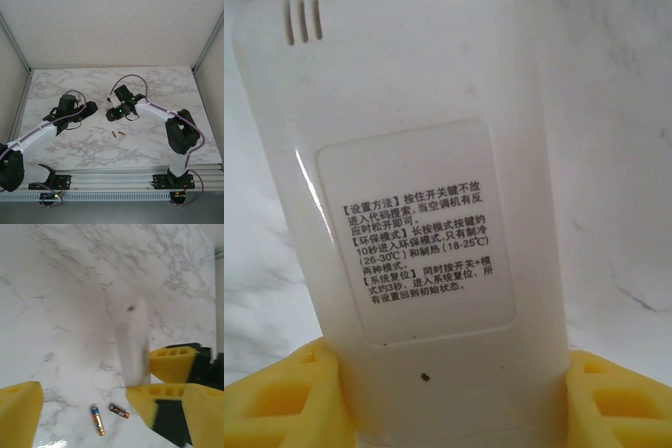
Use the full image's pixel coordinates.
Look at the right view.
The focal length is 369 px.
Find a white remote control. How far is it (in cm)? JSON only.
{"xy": [427, 215], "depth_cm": 6.9}
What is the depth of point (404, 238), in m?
0.070
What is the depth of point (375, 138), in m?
0.067
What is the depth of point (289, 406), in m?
0.070
